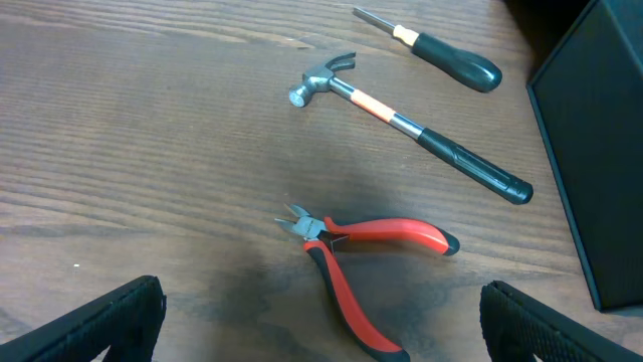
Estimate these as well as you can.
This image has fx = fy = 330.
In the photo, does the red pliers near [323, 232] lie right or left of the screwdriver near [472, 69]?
Left
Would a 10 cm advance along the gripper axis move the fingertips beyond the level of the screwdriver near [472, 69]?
No
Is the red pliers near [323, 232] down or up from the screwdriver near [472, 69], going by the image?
Down
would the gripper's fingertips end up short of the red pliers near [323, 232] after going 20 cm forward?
No
